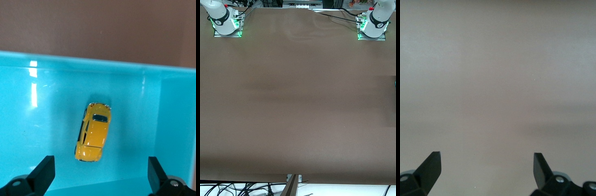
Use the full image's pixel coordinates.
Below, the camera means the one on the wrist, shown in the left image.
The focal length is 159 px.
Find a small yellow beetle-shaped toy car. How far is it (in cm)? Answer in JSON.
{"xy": [93, 132], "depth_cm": 24.4}
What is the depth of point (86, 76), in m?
0.266
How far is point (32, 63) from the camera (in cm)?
21.1
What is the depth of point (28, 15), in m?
0.229
